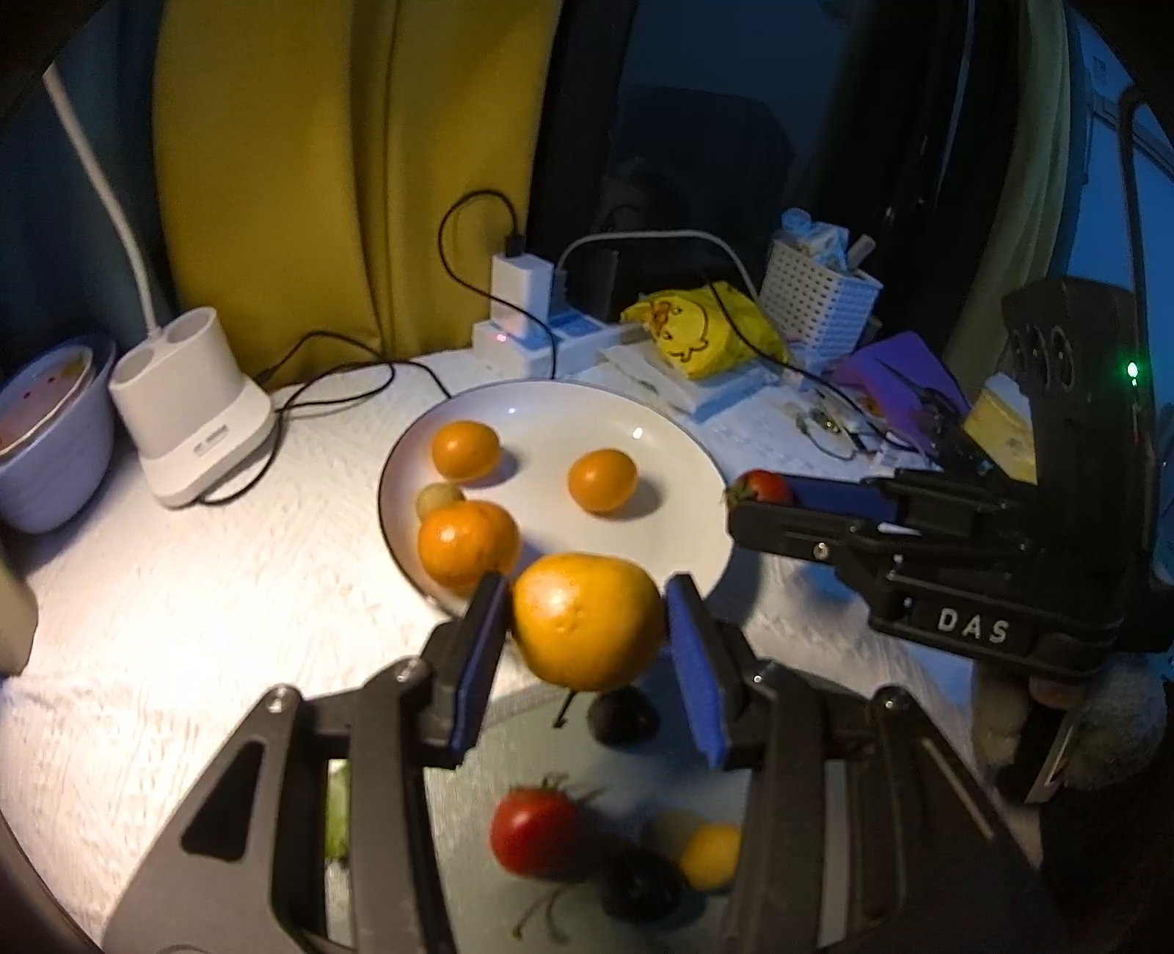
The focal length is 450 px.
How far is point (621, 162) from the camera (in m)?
0.38
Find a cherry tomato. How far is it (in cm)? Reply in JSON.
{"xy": [756, 485], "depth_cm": 16.1}
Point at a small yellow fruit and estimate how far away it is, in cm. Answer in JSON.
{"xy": [588, 617], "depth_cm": 10.2}
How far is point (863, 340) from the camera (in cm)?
43.6
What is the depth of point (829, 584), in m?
0.23
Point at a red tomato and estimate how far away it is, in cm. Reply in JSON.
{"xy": [536, 823], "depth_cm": 10.7}
